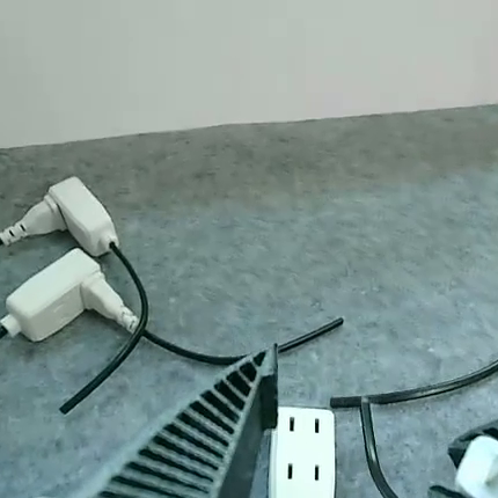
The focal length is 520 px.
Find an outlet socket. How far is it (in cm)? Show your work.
Location: (301, 458)
Endpoints: (268, 481), (335, 481)
Span in pixels = 335 - 268 = 67 px
Physical span: about 3.2 cm
Distance from the camera = focal length * physical span / span in pixels = 520 * 3.2 / 67 = 24.8 cm
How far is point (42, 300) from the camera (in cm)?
29.3
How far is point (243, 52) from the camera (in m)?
0.44
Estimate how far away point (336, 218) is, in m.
0.39
